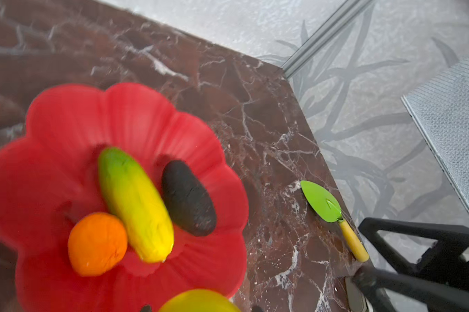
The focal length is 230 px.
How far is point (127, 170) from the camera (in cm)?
22.6
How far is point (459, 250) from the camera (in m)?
0.20
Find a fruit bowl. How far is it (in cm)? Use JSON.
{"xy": [38, 188], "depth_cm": 19.7}
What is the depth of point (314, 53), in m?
0.65
